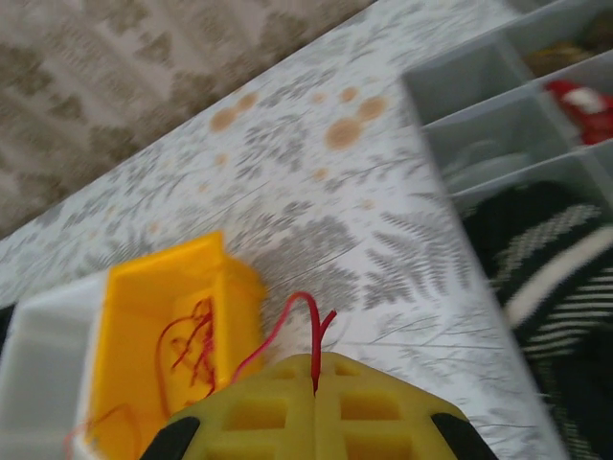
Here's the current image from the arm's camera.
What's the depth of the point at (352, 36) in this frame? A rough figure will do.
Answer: Maybe 0.46 m.
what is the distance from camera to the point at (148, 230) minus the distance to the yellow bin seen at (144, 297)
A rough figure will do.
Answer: By about 0.11 m.
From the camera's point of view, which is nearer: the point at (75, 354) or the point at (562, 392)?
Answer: Closer: the point at (562, 392)
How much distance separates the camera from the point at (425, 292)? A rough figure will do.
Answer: The depth is 0.30 m.
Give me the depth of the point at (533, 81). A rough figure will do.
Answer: I'd say 0.25 m.
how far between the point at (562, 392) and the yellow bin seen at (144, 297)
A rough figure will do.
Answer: I'd say 0.32 m.
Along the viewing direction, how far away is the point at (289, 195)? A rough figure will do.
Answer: I'd estimate 0.39 m.
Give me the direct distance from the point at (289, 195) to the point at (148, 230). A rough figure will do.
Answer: 0.19 m
